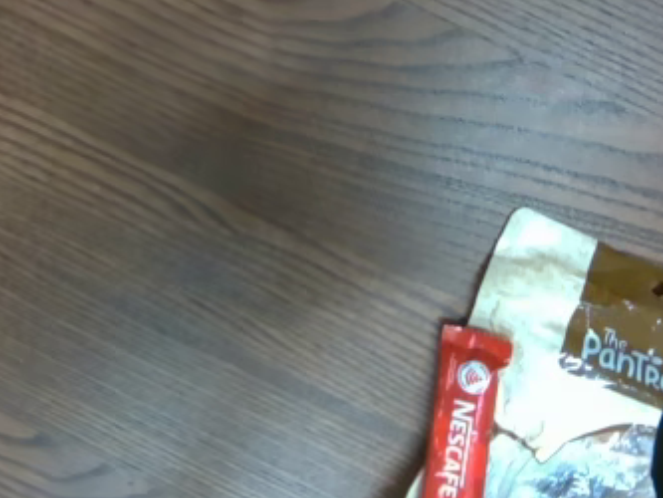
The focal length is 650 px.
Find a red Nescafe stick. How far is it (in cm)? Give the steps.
Location: (472, 349)
Endpoints: (431, 440), (487, 447)
Size in the image = sqrt((487 - 431)^2 + (447 - 440)^2) = 56 px
True size: about 2.6 cm
Depth = focal length * true size / size in the image = 650 * 2.6 / 56 = 30.2 cm
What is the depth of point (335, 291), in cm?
32.7
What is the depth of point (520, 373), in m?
0.31
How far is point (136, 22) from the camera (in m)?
0.32
